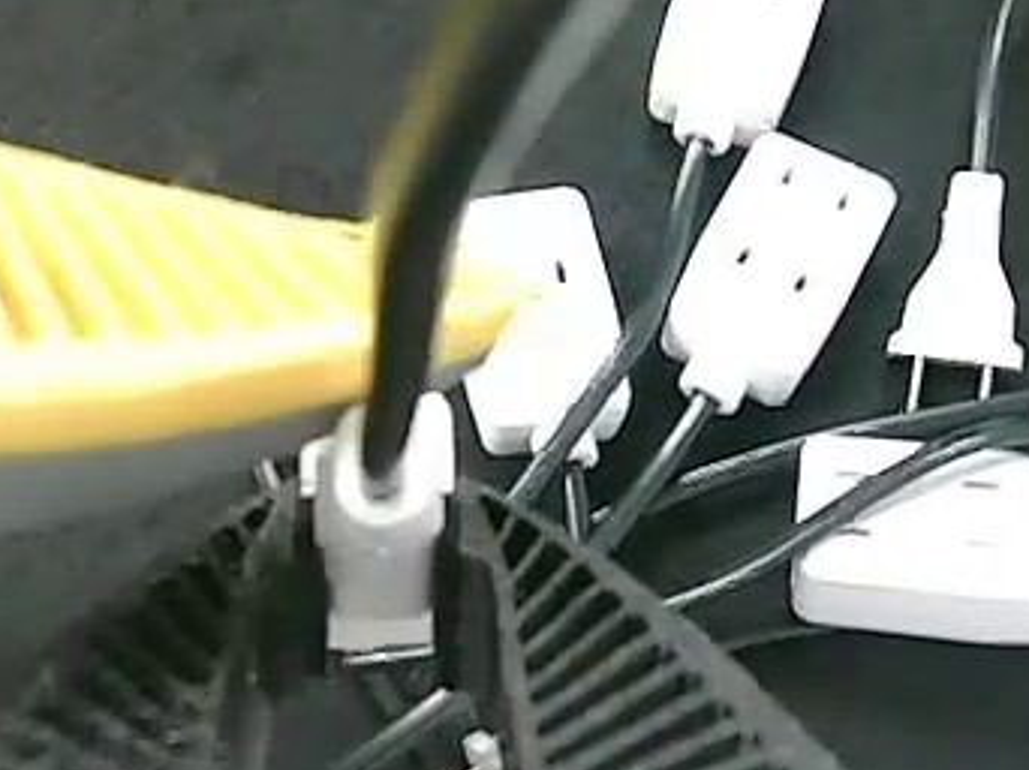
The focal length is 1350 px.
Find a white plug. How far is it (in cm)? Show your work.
Location: (747, 4)
Opposite edges: (669, 5), (808, 52)
Apparent size = √((808 − 669)² + (52 − 5)²) = 147 px
Real size ≈ 3.1 cm
Depth = focal length × real size / apparent size = 1350 × 3.1 / 147 = 28.5 cm
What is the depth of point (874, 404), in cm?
26.1
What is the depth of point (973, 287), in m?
0.256
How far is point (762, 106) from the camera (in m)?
0.276
